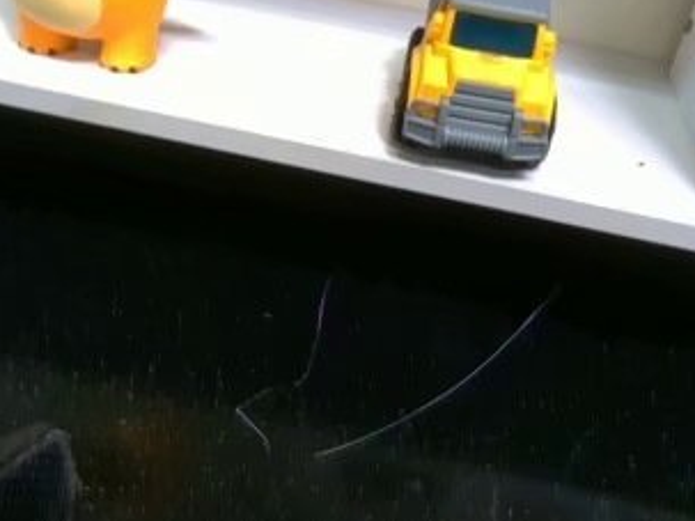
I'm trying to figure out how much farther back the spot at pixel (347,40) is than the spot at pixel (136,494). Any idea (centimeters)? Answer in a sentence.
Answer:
My estimate is 13.2 centimetres.
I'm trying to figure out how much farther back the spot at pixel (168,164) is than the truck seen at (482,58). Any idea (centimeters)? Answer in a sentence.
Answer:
My estimate is 17.3 centimetres.
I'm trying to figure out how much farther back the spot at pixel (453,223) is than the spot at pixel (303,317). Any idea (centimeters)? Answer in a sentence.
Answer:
My estimate is 8.0 centimetres.
